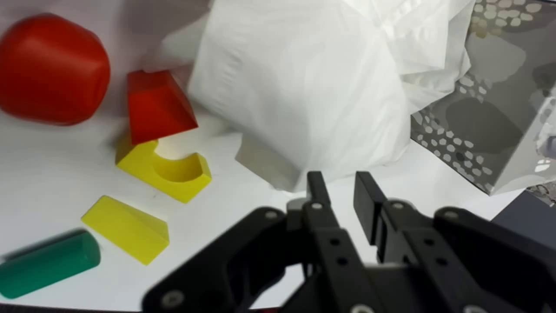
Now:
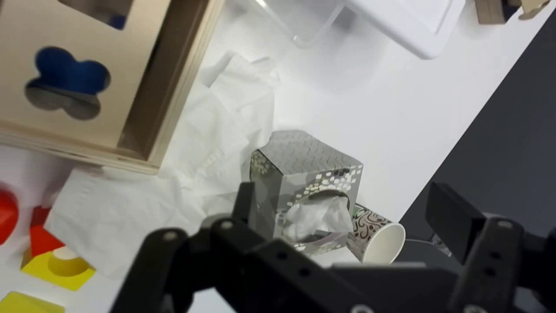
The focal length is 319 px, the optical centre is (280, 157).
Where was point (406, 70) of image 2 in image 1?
out of view
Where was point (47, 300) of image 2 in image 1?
[147, 211]
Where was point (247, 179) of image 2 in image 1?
[460, 46]
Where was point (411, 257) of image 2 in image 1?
hidden
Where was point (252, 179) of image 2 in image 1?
[470, 45]
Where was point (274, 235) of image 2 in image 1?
[523, 140]
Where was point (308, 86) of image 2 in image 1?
out of view
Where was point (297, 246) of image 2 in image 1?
[541, 164]
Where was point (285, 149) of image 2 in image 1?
out of view
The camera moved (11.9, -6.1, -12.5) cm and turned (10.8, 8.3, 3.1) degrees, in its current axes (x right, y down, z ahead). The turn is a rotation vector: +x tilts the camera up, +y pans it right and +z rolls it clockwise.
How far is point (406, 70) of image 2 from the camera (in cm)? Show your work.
In image 1: out of view, so can't triangulate
Depth ≈ 53.1 cm
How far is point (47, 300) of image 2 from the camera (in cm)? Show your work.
In image 1: (147, 211)
Lens distortion: small
With the camera's turn undone = (147, 211) rotated by (-10.8, -8.3, -3.1) degrees = (84, 292)
Parallax in x = 84 − 47 = 37 px
Pixels from centre = 84 − 280 = -196 px
Depth = (focal length × move right − pixels from centre × move ahead) ÷ parallax = (319 × 11.9 − (-196) × (-12.5)) ÷ 37 = (3796.1 − 2450) ÷ 37 = 1346.1 ÷ 37 = 36.4 cm
